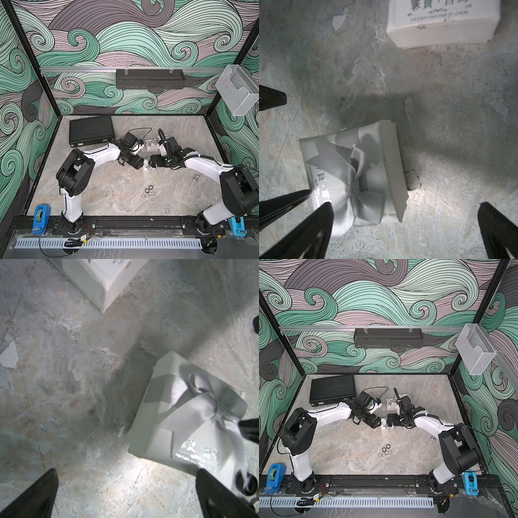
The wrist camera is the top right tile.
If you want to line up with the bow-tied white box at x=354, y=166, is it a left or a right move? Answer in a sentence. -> To grasp the bow-tied white box at x=354, y=166, the jaws have to slide left.
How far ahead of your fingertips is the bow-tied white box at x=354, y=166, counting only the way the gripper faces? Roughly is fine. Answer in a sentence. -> The along-axis distance from the fingertips to the bow-tied white box at x=354, y=166 works out to 2 centimetres.
